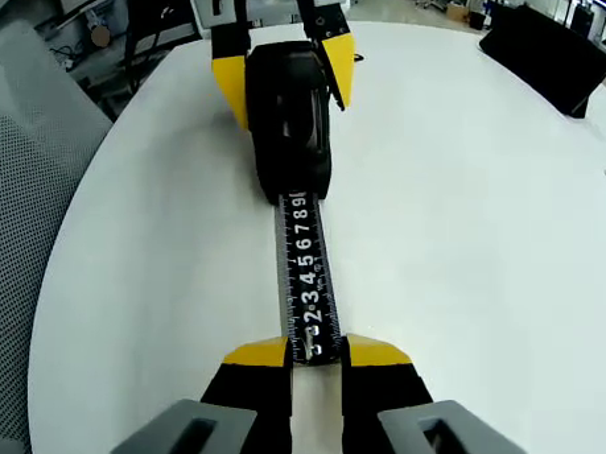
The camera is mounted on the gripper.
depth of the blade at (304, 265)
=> Roughly 5.6 inches from the viewpoint.
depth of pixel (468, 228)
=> Roughly 6.2 inches from the viewpoint.
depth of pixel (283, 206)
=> Roughly 6.4 inches from the viewpoint.
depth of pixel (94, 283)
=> Roughly 5.9 inches from the viewpoint.
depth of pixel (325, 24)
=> Roughly 5.4 inches from the viewpoint.
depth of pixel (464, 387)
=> Roughly 4.2 inches from the viewpoint.
